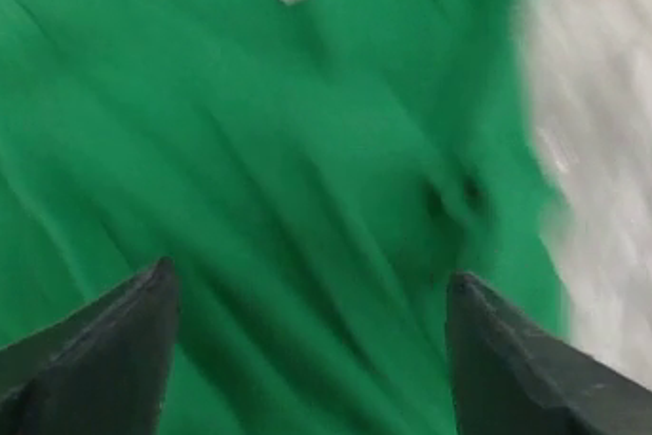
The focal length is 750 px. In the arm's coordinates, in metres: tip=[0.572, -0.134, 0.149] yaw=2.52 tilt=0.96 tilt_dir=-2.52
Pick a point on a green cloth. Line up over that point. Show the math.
Green cloth: pixel (124, 105)
Where the gripper would land: (188, 251)
Offset right in the image ~ -0.021 m
Offset up in the image ~ 0.048 m
Image right, in the arm's axes = (cos(yaw), sin(yaw)) = (cos(2.52), sin(2.52)) = (-0.813, 0.582)
Image up, in the arm's axes = (-sin(yaw), cos(yaw)) = (-0.582, -0.813)
Move = offset right * image right + offset up * image up = -0.021 * (-0.813, 0.582) + 0.048 * (-0.582, -0.813) = (-0.011, -0.051) m
Goal = tip + move = (0.572, -0.134) + (-0.011, -0.051) = (0.561, -0.185) m
Distance to move = sqrt((-0.011)**2 + (-0.051)**2) = 0.052 m
Already lined up (within 0.02 m)? 0.052 >= 0.02, so no
